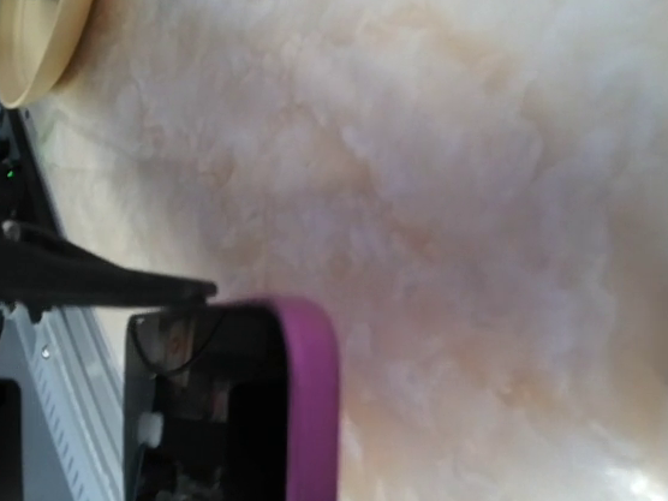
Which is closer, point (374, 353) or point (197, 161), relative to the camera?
point (374, 353)

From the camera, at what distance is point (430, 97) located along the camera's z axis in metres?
0.170

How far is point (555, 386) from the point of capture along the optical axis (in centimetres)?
14.1

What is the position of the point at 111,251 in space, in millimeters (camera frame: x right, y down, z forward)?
(-124, 1, 330)

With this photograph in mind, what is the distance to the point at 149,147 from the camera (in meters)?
0.296

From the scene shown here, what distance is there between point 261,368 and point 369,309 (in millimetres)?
98

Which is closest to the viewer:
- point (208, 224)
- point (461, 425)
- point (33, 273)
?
point (33, 273)

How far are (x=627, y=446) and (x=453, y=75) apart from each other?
0.346 ft

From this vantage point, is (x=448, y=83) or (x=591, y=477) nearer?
(x=591, y=477)

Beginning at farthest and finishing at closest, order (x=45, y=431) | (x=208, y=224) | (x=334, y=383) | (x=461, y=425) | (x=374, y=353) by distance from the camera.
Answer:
(x=45, y=431) → (x=208, y=224) → (x=374, y=353) → (x=461, y=425) → (x=334, y=383)

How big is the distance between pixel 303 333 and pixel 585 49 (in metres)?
0.102

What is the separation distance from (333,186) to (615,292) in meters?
0.098

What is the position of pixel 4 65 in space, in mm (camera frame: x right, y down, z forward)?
(-263, -148, 443)

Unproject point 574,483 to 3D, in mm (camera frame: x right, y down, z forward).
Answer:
(58, 56, 136)

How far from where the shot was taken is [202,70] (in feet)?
0.854

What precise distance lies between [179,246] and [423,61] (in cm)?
14.9

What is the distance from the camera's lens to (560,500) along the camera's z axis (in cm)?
13.9

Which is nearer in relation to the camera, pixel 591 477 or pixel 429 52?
pixel 591 477

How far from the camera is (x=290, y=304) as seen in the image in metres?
0.090

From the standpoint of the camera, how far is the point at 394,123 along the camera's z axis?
180 millimetres

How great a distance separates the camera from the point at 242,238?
0.236 meters

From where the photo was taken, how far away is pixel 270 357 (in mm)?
88

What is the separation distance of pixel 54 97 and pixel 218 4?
219mm
